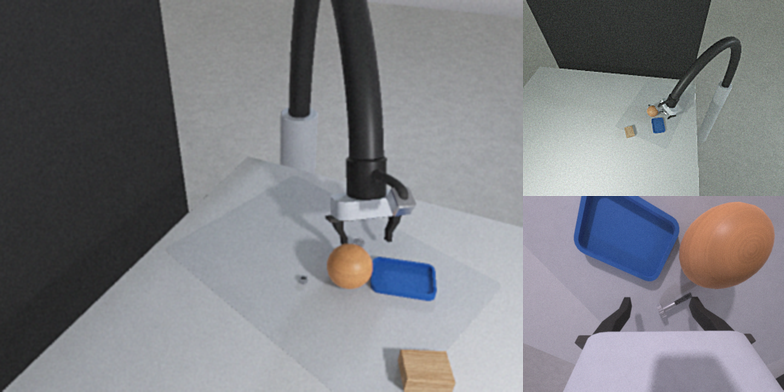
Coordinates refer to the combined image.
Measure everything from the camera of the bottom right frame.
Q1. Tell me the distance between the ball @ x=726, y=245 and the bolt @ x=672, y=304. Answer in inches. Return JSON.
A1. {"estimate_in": 3.3}

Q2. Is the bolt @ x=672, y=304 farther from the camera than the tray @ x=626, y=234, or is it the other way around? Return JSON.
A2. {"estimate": "bolt"}

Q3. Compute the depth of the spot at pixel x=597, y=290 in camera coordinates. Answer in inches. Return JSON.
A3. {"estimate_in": 5.3}

